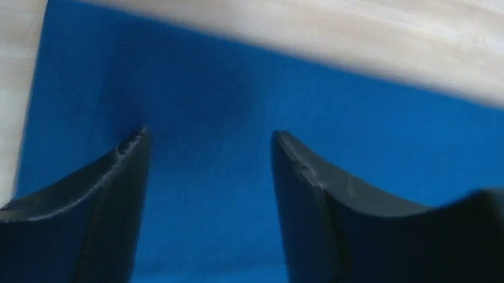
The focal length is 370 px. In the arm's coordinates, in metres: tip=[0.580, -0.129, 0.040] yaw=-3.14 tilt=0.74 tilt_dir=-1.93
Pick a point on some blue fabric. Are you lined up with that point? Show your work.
Blue fabric: pixel (117, 72)
Where the gripper would land if lowered vertically: (202, 123)
Gap right in the image: about -0.036 m
Gap up in the image: about 0.024 m
Image right, in the arm's axes = (cos(yaw), sin(yaw)) = (cos(-3.14), sin(-3.14)) = (-1.000, -0.002)
Image up, in the arm's axes = (-sin(yaw), cos(yaw)) = (0.002, -1.000)
Move = gap right * image right + gap up * image up = -0.036 * (-1.000, -0.002) + 0.024 * (0.002, -1.000) = (0.036, -0.024) m
New position = tip + move = (0.580, -0.129) + (0.036, -0.024) = (0.616, -0.153) m
Distance to move = sqrt(0.036^2 + (-0.024)^2) = 0.043 m
Lined up (within 0.02 m)? 0.043 >= 0.02, so no
